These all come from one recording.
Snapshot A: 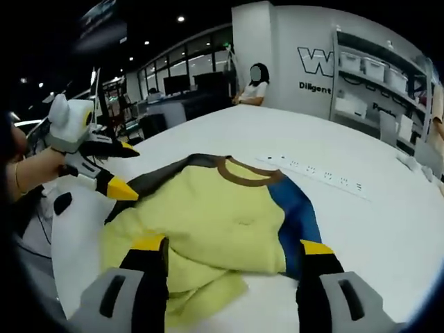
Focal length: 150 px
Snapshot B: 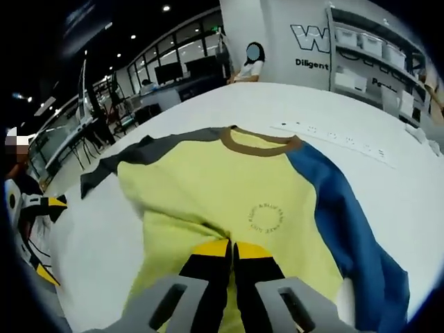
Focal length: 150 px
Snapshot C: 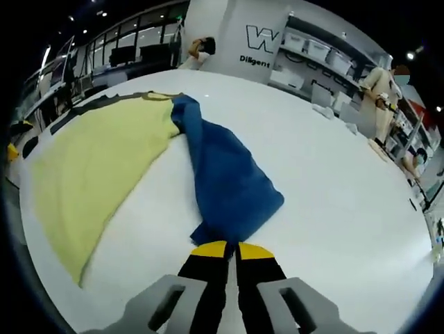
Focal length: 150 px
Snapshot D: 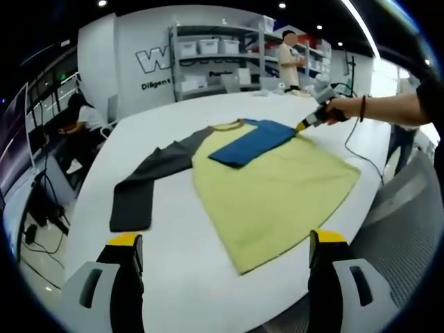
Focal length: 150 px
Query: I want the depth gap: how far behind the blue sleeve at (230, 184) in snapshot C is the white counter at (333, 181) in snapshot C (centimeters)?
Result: 6.4 cm
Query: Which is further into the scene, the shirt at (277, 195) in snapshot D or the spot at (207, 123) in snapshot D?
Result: the spot at (207, 123) in snapshot D
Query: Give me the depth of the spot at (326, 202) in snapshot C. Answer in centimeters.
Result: 18.5 cm
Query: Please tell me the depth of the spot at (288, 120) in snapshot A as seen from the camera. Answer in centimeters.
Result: 62.0 cm
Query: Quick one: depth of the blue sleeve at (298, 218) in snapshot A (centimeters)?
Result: 17.6 cm
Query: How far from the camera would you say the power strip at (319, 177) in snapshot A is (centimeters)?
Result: 27.2 cm
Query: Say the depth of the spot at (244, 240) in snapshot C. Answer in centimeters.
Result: 12.5 cm
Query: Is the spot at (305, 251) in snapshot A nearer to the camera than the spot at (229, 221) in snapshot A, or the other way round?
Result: the spot at (305, 251) in snapshot A
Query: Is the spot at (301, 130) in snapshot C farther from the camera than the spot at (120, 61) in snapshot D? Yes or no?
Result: no
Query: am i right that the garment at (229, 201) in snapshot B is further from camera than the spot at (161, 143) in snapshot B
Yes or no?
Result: no
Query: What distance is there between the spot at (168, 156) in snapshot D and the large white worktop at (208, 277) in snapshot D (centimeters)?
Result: 29.5 cm
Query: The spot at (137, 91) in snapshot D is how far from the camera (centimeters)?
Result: 198.6 cm
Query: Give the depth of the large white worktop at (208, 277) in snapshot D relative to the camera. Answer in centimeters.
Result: 14.0 cm
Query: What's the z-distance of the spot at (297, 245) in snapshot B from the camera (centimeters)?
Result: 10.1 cm
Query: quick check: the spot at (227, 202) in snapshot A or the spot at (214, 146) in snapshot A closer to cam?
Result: the spot at (227, 202) in snapshot A
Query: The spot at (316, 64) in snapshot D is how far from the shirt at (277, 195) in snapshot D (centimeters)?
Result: 439.5 cm
